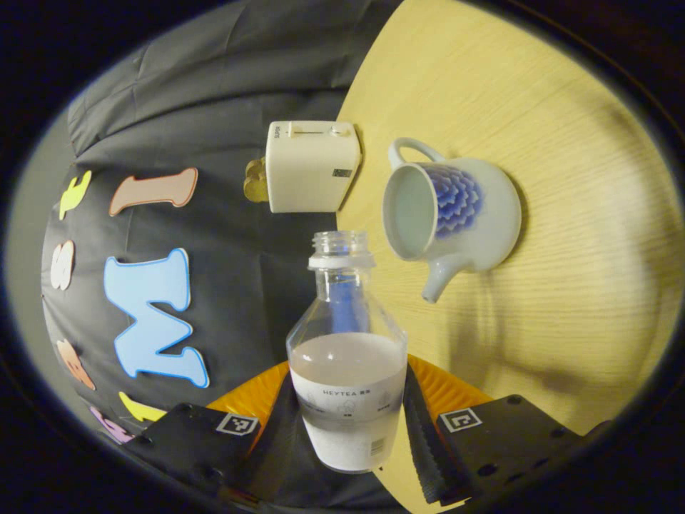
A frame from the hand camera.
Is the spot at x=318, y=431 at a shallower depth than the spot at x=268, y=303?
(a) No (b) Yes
(b) Yes
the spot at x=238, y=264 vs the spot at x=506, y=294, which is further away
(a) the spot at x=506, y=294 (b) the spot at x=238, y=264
(b) the spot at x=238, y=264
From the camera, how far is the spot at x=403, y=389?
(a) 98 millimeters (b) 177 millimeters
(a) 98 millimeters
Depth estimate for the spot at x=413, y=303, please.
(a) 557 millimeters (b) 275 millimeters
(b) 275 millimeters
